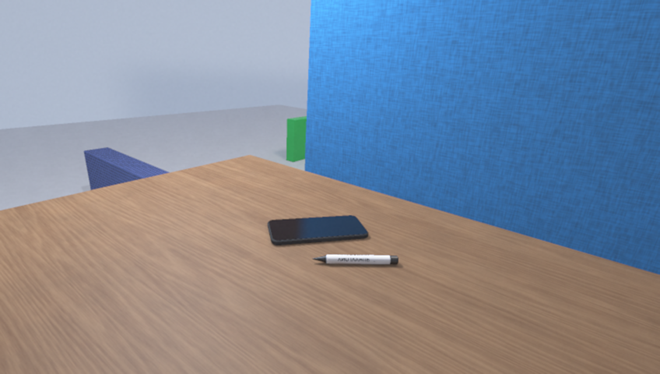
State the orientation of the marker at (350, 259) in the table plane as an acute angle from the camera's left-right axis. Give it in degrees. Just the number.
4
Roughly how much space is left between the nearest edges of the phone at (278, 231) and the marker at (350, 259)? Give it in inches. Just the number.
1.9
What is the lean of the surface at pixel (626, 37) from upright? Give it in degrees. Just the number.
0
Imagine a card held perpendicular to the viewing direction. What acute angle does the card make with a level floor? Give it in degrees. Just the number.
70
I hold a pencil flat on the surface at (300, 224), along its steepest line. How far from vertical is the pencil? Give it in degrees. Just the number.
90
